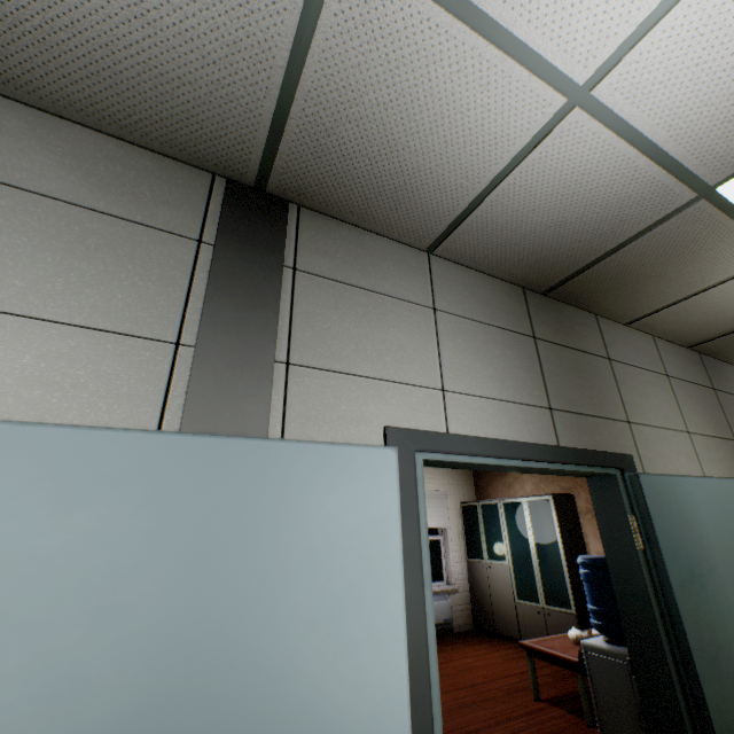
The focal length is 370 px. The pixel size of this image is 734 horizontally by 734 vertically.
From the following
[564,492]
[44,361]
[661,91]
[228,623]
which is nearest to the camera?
[228,623]

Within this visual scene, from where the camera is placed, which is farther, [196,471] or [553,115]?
[553,115]

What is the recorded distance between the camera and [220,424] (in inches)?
51.5

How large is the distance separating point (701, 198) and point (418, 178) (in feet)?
4.87

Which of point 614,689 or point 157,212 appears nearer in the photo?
point 157,212

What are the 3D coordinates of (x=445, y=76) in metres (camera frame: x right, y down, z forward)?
(0.29, -1.06, 1.34)

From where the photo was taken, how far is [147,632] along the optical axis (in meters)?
0.92

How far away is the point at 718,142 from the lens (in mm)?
1597

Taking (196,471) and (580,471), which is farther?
(580,471)

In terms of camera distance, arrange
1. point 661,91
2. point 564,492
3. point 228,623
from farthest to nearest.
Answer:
point 564,492 > point 661,91 > point 228,623

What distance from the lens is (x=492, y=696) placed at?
4141 mm

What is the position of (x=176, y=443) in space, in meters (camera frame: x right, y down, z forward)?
(-0.57, 0.23, 1.10)

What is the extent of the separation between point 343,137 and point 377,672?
6.33 feet

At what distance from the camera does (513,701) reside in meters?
4.03

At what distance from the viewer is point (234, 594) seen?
1017mm

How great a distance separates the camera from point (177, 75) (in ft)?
4.35

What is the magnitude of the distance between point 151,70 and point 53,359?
3.51ft

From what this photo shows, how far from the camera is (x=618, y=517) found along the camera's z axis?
88.2 inches

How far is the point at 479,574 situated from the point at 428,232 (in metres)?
6.82

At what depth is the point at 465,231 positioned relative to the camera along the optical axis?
2053 mm

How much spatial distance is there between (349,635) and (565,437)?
172 centimetres

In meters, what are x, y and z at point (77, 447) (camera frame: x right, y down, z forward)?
(-0.79, 0.22, 1.01)

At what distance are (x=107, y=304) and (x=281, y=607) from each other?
116 cm
